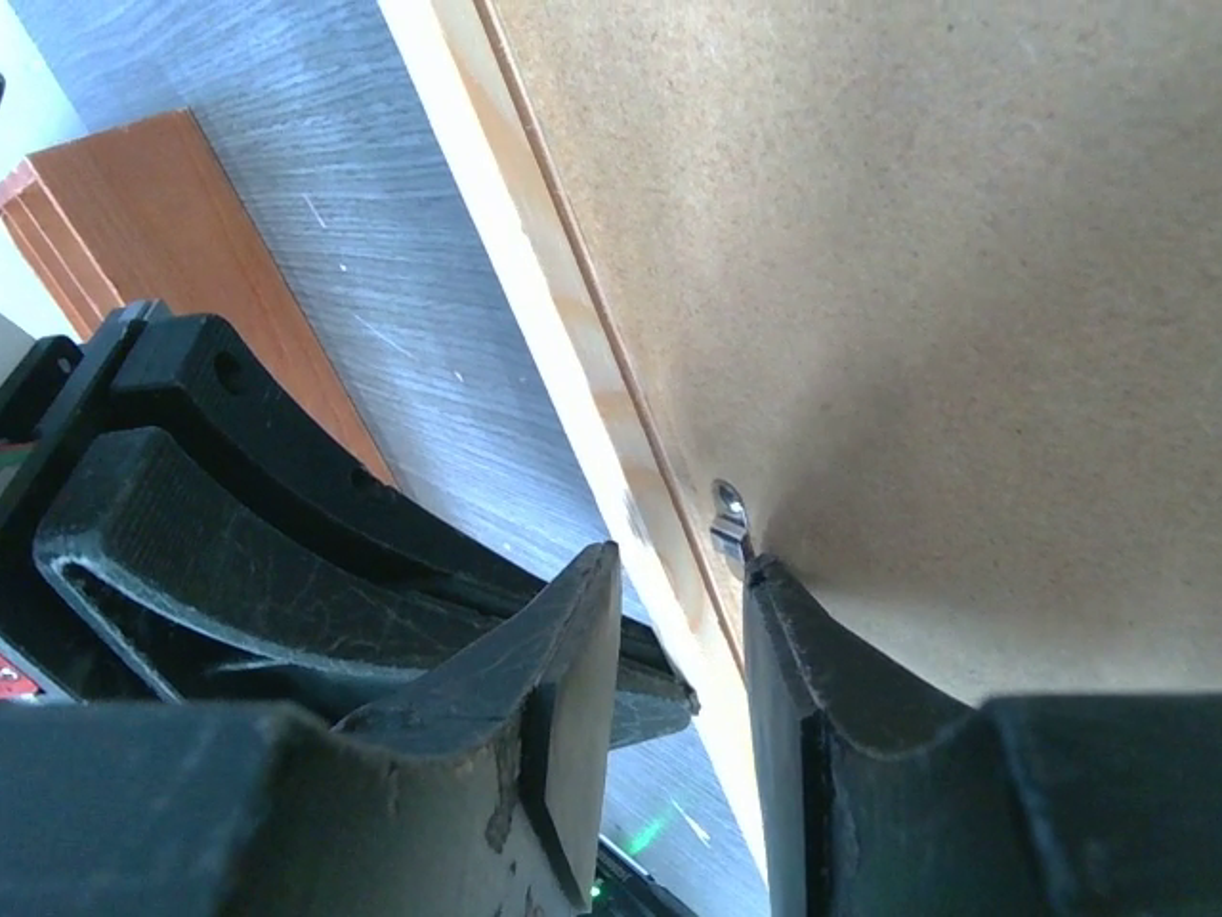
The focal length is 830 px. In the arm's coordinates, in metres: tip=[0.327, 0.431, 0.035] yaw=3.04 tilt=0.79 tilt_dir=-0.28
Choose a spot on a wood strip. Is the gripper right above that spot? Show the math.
Wood strip: at (451, 48)
Where the gripper would land: (718, 540)
Offset right in the image: about -0.050 m
Offset up in the image: about 0.076 m
Image right, in the arm's axes = (cos(yaw), sin(yaw)) = (cos(3.04), sin(3.04)) = (-0.995, 0.101)
Image up, in the arm's axes = (-sin(yaw), cos(yaw)) = (-0.101, -0.995)
Move = offset right * image right + offset up * image up = -0.050 * (-0.995, 0.101) + 0.076 * (-0.101, -0.995) = (0.042, -0.081) m
Target = tip + move = (0.327, 0.431) + (0.042, -0.081) = (0.369, 0.350) m
Length of the move = sqrt(0.042^2 + (-0.081)^2) = 0.091 m
Lined up (within 0.02 m)? 0.091 >= 0.02, so no
